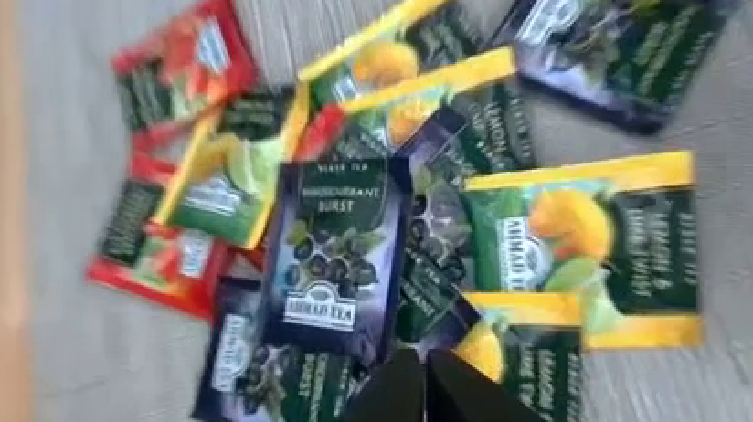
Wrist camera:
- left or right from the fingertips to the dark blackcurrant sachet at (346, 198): Left
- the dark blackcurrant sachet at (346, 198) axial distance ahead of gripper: 5 in
